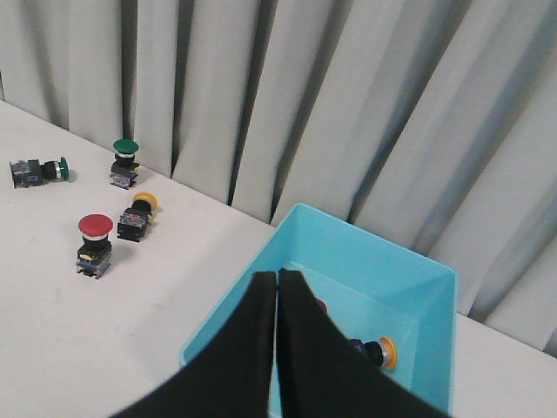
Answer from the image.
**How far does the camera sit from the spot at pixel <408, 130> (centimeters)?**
55.2 cm.

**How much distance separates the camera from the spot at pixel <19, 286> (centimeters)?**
50.7 cm.

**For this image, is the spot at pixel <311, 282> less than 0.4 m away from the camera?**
No.

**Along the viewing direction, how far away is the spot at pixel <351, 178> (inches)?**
24.4 in.

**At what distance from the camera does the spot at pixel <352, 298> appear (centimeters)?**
62.2 cm.

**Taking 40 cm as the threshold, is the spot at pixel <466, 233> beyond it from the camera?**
Yes.

